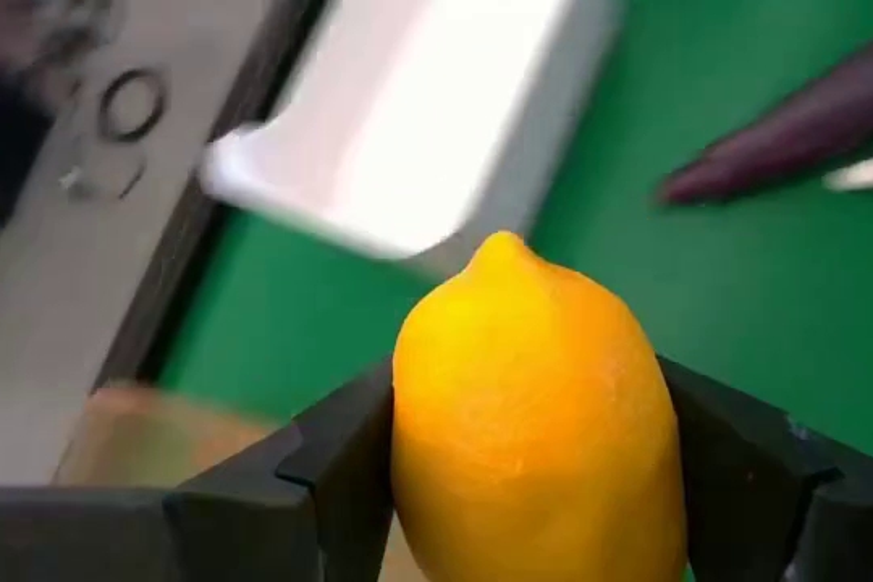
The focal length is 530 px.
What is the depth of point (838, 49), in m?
0.24
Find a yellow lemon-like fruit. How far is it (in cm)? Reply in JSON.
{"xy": [539, 493], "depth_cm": 7.2}
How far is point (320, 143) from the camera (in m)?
0.29
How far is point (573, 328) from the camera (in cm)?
7.9
